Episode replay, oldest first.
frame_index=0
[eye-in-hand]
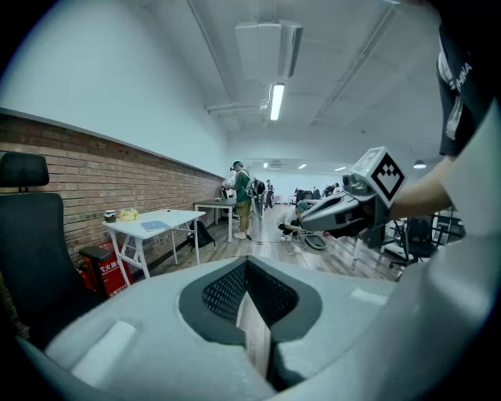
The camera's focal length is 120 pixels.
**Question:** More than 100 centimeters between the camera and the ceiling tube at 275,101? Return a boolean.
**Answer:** true

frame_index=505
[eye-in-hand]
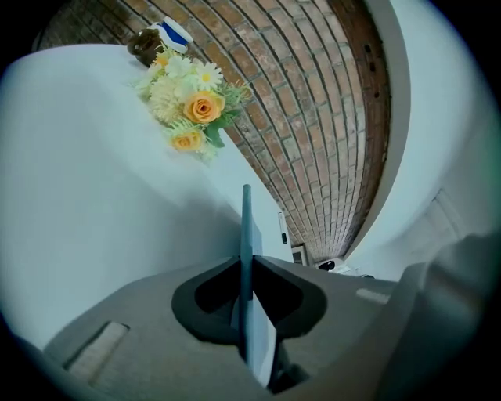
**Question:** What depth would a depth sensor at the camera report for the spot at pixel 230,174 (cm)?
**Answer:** around 24 centimeters

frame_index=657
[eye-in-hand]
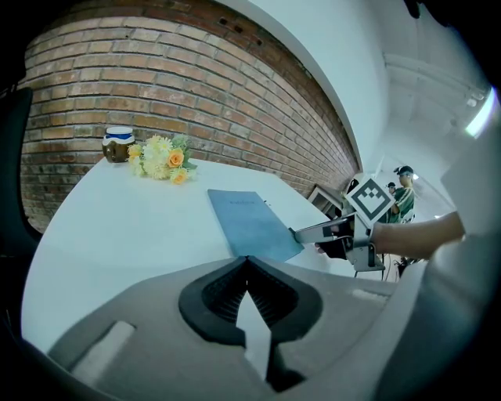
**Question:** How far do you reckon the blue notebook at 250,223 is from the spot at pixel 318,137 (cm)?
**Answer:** around 105 centimeters

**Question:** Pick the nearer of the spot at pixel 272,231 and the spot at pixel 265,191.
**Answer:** the spot at pixel 272,231

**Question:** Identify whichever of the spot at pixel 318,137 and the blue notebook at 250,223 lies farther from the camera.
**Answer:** the spot at pixel 318,137

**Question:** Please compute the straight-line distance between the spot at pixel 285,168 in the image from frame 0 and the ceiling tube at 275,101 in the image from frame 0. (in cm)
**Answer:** around 318 centimeters

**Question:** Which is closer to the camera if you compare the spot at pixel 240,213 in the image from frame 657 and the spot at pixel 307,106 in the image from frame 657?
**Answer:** the spot at pixel 240,213 in the image from frame 657

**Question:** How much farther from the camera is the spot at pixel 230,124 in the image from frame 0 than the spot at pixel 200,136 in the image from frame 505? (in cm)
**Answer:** 326 centimeters

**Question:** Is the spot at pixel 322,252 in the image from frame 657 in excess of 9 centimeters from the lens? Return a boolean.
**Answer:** true

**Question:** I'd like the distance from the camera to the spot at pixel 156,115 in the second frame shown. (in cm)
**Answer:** around 11 centimeters

